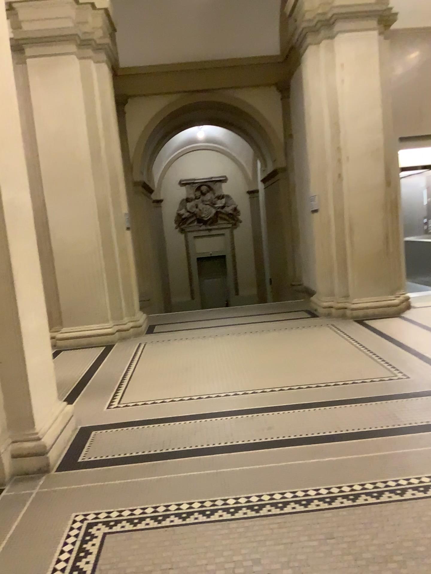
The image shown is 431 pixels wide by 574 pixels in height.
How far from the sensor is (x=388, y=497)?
8.02ft

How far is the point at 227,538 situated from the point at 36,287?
77.7 inches

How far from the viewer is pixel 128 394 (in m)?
4.39

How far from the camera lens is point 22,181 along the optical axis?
328 centimetres

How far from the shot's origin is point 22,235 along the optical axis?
3.22m

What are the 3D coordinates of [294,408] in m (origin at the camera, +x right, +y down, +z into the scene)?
(0.63, 1.00, 3.75)

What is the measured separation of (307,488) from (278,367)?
2224mm

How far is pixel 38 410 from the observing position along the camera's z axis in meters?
3.23

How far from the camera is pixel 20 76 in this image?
131 inches

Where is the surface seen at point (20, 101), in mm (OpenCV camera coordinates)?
(-1346, -1247, 3299)

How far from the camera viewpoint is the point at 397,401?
12.1 feet

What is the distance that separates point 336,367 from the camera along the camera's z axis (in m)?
4.57

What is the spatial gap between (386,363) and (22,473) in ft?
10.7

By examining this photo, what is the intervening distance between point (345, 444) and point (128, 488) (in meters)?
1.38

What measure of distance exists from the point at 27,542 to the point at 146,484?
70 centimetres

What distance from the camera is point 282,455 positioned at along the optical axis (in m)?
2.99

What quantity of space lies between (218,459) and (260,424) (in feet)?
1.95

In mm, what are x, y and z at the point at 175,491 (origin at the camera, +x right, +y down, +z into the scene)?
(-223, 1193, 2697)
